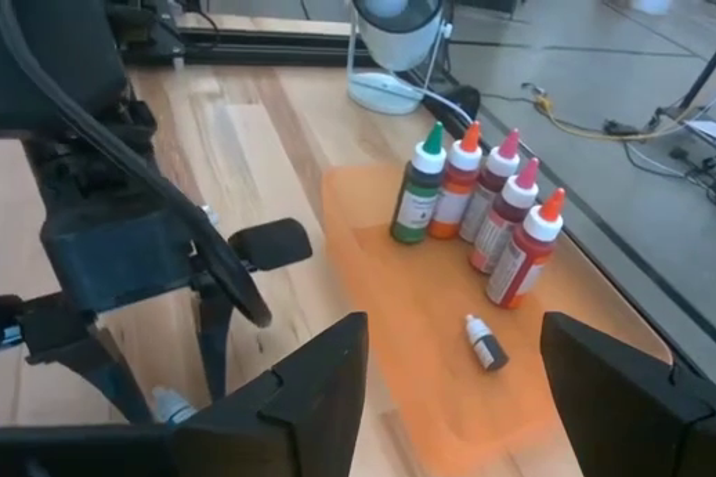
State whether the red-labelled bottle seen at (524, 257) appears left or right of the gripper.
Right.
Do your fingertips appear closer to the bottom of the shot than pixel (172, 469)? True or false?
False.
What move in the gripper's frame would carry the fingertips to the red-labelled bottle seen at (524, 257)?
Right 7.7 centimetres, down 7.4 centimetres, forward 23.7 centimetres.
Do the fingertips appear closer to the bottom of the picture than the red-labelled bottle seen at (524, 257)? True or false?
True.
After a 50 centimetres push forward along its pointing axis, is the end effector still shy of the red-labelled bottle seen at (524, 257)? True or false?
False.
